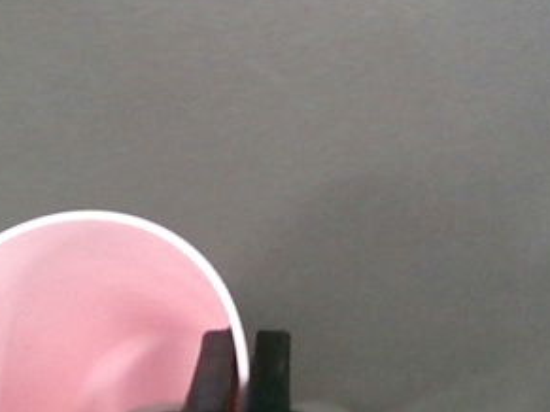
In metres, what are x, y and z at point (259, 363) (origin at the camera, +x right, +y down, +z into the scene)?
(-0.003, 0.031, 0.148)

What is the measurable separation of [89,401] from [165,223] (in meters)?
0.062

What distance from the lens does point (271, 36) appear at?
0.813 ft

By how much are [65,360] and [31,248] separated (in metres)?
0.046

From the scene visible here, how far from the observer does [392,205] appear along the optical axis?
0.850ft

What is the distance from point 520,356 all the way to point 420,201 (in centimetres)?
6.8

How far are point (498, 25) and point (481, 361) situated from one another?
4.76 inches

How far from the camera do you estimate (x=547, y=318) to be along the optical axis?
27.0 centimetres

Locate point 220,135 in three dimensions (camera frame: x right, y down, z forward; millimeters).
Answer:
(-19, -25, 250)

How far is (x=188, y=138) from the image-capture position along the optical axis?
249mm

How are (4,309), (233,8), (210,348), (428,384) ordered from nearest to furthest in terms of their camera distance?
(210,348)
(4,309)
(233,8)
(428,384)

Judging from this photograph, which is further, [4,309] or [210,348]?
[4,309]

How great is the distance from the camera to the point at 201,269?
0.159 metres

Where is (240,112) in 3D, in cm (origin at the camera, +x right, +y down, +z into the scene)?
(-1.2, -3.2, 25.0)

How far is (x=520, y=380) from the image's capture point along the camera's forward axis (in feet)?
0.891

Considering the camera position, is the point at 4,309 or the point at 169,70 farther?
the point at 169,70

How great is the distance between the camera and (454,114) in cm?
25.8

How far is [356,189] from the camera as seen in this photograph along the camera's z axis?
0.257 metres

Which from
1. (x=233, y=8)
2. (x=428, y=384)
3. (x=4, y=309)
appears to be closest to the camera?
(x=4, y=309)

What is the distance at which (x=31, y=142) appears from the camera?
9.58 inches

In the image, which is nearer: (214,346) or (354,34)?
(214,346)

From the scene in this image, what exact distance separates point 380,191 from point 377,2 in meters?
0.066
